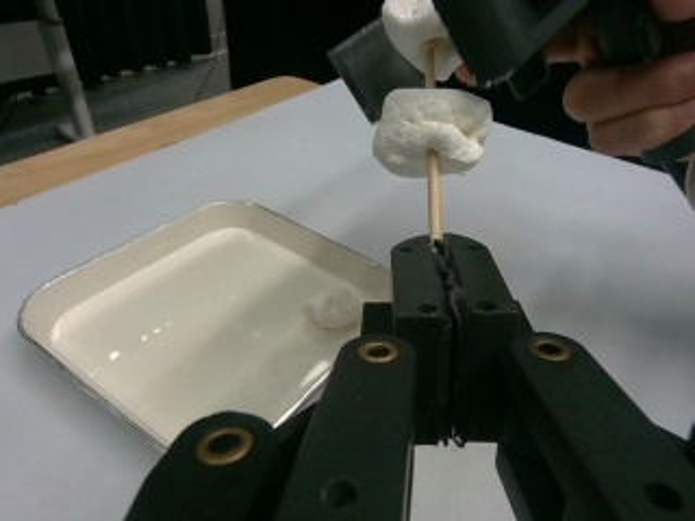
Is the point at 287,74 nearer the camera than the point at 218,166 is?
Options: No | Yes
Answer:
No
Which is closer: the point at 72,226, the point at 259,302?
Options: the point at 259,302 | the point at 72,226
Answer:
the point at 259,302
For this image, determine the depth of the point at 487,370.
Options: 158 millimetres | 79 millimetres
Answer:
79 millimetres
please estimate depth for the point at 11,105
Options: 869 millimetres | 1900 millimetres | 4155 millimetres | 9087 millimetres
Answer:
1900 millimetres
